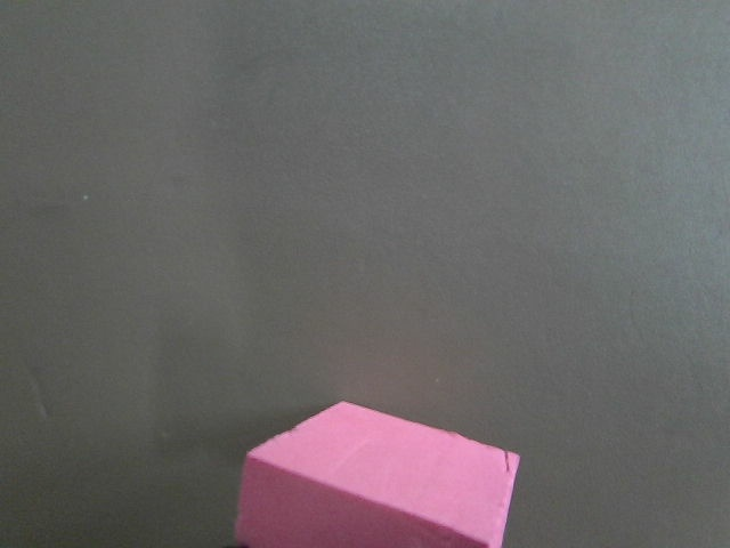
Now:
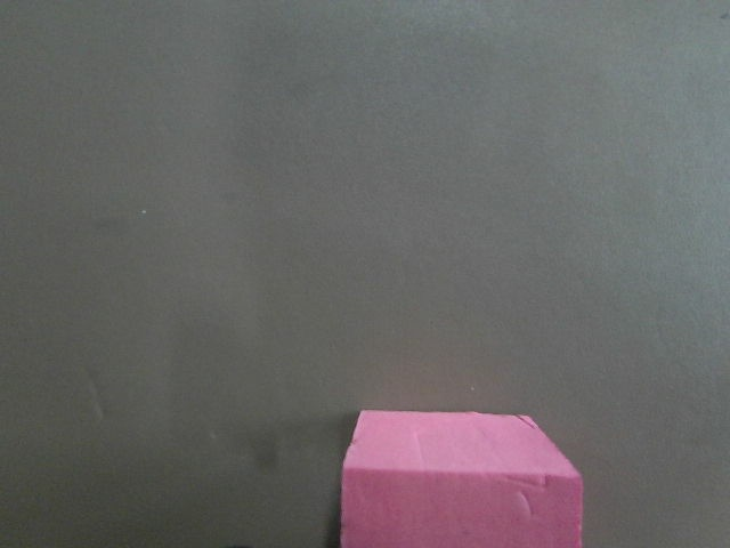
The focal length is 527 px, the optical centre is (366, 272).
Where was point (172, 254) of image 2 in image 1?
[119, 242]
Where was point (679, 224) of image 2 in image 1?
[653, 205]
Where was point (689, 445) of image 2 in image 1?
[664, 436]
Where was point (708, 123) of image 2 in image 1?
[683, 99]
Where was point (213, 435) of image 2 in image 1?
[166, 433]
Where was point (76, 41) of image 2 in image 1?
[13, 16]
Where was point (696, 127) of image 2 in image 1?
[670, 103]
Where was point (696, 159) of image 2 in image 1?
[670, 136]
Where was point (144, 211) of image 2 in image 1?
[88, 197]
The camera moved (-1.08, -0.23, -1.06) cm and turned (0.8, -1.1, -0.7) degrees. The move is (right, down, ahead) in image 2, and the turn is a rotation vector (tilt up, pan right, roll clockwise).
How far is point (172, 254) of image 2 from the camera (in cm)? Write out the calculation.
Match in image 1: (119, 242)
Lens distortion: small
Corrected for the turn = (119, 242) rotated by (-0.8, 1.1, 0.7) degrees = (132, 247)
Shift in x = 132 − 172 = -40 px
Pixels from centre = 132 − 366 = -234 px
Depth = (focal length × move right − pixels from centre × move ahead) ÷ shift = (527 × (-1.08) − (-234) × (-1.06)) ÷ (-40) = (-569.16 − 248.04) ÷ (-40) = -817.2 ÷ (-40) = 20.4 cm
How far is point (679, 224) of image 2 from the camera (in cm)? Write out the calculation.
Match in image 1: (653, 205)
Lens distortion: small
Corrected for the turn = (653, 205) rotated by (-0.8, 1.1, 0.7) degrees = (667, 215)
Shift in x = 667 − 679 = -12 px
Pixels from centre = 667 − 366 = 301 px
Depth = (focal length × move right − pixels from centre × move ahead) ÷ shift = (527 × (-1.08) − 301 × (-1.06)) ÷ (-12) = (-569.16 − (-319.06)) ÷ (-12) = -250.1 ÷ (-12) = 20.8 cm
